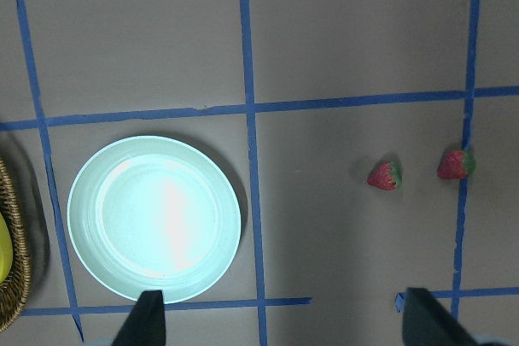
Along the gripper's pointing direction, would the strawberry at (385, 178) lie beyond a 10 cm advance?
Yes.
What's the along-axis gap between the gripper tips and the plate at (154, 212) (cm)?
30.2
The gripper must shift which way to line up with the plate at (154, 212), left or right?
left
By how much, and which way, is the strawberry at (385, 178) off to the side of the gripper (cm)? Count right as positive.
12.2
